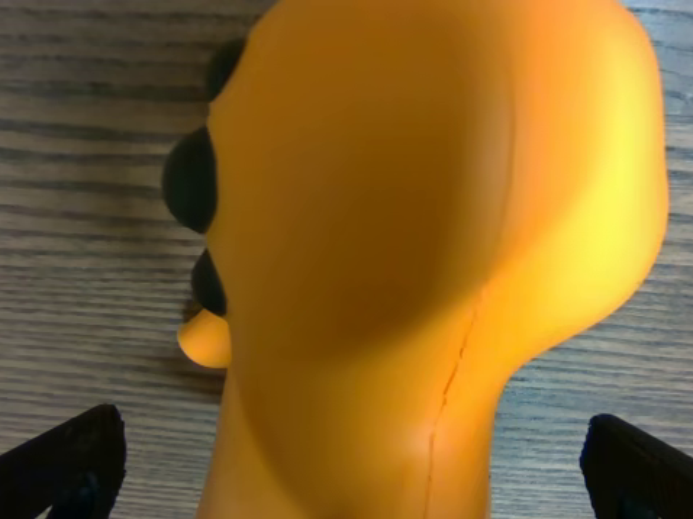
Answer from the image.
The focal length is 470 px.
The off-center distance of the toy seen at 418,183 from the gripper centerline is 0.8 cm right.
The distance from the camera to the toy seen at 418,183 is 5.2 cm.
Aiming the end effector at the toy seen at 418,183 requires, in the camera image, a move up.
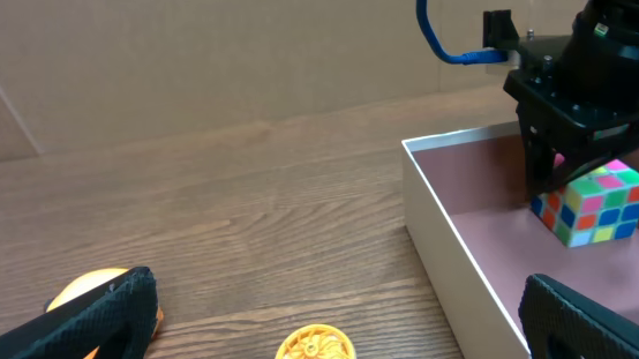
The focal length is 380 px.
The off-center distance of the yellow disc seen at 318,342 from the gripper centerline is 1.4 cm left.
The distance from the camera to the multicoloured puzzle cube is 28.8 cm.
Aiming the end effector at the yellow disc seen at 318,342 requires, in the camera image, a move down.
